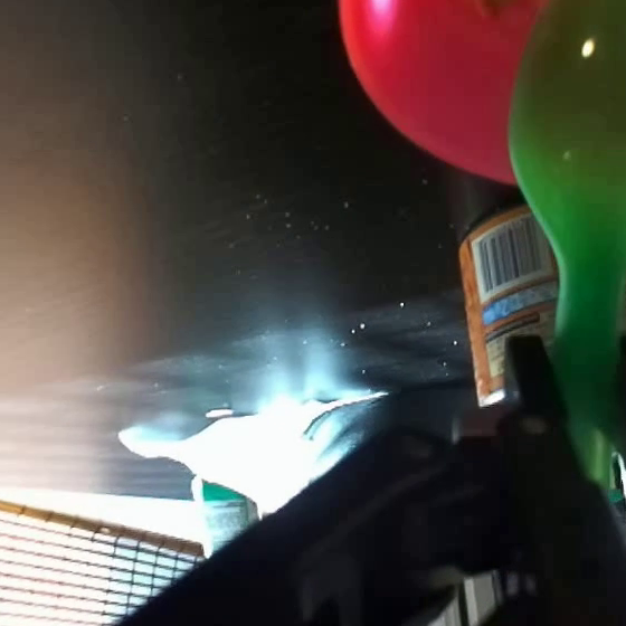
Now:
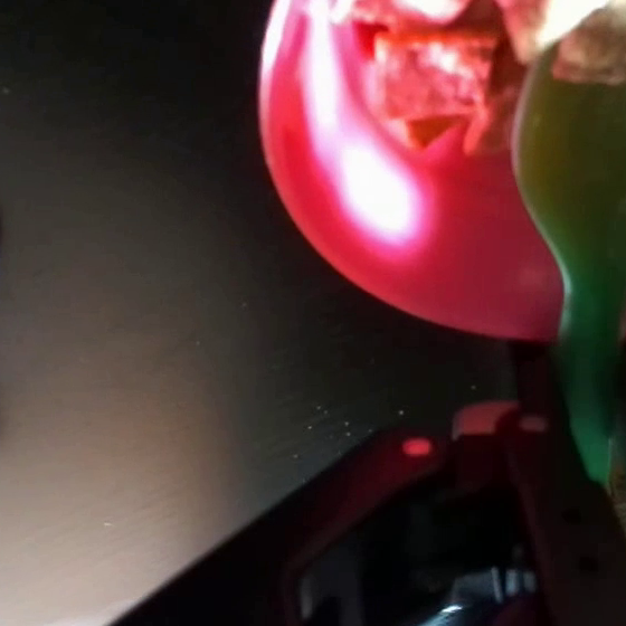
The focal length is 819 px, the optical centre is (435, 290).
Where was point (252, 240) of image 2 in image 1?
[189, 1]
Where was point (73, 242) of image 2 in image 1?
out of view
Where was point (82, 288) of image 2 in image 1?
out of view
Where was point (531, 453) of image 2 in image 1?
on the gripper
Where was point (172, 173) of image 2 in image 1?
out of view
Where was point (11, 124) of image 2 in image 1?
out of view
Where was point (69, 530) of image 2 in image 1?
out of view
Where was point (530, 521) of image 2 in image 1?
on the gripper
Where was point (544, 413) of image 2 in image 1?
on the gripper
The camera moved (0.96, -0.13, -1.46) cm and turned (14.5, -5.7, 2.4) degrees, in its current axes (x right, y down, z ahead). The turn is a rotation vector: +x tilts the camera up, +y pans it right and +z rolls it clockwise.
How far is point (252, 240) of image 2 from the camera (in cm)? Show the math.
Same point in image 1: (189, 1)
Lens distortion: small
Corrected for the turn = (189, 1) rotated by (-14.5, 5.7, -2.4) degrees = (279, 231)
Parallax in x = 279 − 252 = 27 px
Pixels from centre = 279 − 435 = -156 px
Depth = (focal length × move right − pixels from centre × move ahead) / parallax = (819 × 0.96 − (-156) × (-1.46)) / 27 = (786.24 − 227.76) / 27 = 558.48 / 27 = 20.7 cm
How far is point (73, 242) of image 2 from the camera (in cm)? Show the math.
Same point in image 1: out of view, so can't triangulate
Estimated depth ≈ 19.4 cm
